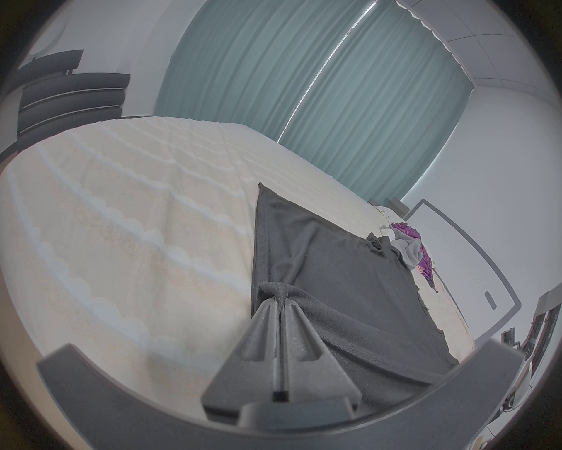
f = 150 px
[INFO] distance from camera to the spot at (253,109): 1305 mm.
[INFO] farthest of the spot at (282,243) and the spot at (163,114): The spot at (163,114).
[INFO] range to the spot at (388,104): 1090 mm.
[INFO] camera depth of the spot at (410,293): 310 mm.
[INFO] far object the spot at (187,123) vs the spot at (315,314): The spot at (187,123).
[INFO] real distance the spot at (282,243) to the spot at (187,123): 572 mm.
